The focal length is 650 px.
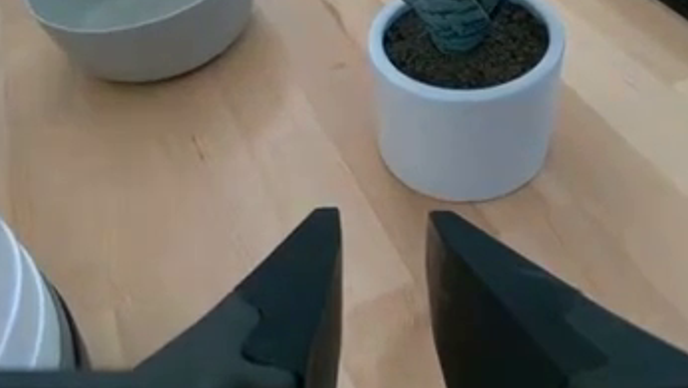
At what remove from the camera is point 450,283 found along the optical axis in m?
0.092

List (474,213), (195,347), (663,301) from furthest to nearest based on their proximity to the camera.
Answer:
(474,213)
(663,301)
(195,347)

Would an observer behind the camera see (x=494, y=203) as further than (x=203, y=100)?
No

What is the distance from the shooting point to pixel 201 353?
0.064 meters

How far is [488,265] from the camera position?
0.087 metres

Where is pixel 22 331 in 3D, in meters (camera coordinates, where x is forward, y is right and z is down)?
(0.217, -0.108, 0.046)

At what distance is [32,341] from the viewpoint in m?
0.220

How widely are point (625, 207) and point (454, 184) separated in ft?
0.276

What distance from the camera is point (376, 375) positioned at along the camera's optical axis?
0.287 meters

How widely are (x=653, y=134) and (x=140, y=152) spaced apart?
295 mm

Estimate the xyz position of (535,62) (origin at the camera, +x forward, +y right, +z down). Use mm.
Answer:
(304, 90, -62)

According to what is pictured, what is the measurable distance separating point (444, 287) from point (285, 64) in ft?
1.157

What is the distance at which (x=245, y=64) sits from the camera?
0.434 metres

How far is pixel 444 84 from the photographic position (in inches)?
12.08

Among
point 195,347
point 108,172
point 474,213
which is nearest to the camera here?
point 195,347

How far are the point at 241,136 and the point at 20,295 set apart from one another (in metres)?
0.190

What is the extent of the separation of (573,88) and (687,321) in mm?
152

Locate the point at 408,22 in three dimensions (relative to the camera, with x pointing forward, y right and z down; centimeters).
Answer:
(33.2, 3.3, -8.9)

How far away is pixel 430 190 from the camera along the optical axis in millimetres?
340

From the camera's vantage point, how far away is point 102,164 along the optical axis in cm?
38.9

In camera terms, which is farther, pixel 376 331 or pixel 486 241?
pixel 376 331

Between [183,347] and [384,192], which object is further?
[384,192]

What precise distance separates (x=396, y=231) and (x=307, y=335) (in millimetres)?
266
